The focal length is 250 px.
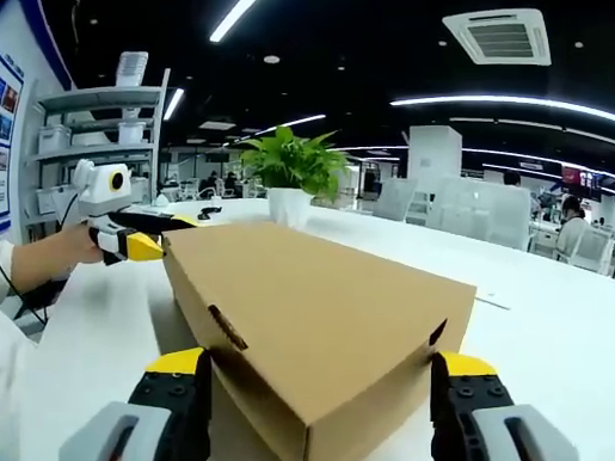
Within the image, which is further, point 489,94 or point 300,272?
point 489,94

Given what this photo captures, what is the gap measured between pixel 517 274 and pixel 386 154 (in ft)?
17.36

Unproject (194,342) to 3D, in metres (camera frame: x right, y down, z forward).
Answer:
(-0.116, 0.112, 0.219)

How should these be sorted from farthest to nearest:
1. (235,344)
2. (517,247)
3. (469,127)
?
1. (469,127)
2. (517,247)
3. (235,344)

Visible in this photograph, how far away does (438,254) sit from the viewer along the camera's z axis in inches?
22.95

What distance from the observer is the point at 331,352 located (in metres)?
0.09

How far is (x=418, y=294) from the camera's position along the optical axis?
0.14 meters

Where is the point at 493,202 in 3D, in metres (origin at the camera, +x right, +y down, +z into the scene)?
(0.778, -0.127, 0.840)

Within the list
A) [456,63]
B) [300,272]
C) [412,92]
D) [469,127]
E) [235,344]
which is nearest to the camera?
[235,344]

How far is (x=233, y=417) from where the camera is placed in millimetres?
137

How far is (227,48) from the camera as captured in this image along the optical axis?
100.91 inches

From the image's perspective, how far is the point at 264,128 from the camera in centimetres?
535.2

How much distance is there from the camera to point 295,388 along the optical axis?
0.07 metres

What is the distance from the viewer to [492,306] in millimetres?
302

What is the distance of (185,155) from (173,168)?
0.42 m

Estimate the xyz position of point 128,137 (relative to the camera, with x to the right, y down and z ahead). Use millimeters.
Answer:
(-1706, -903, 1833)

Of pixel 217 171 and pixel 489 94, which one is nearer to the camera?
pixel 489 94

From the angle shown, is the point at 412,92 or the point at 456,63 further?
the point at 412,92

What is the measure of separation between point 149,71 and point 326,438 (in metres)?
4.41

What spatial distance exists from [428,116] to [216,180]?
4804 millimetres

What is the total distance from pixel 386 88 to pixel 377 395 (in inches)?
173.17

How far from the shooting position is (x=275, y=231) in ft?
0.90

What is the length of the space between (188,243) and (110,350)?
0.476 feet
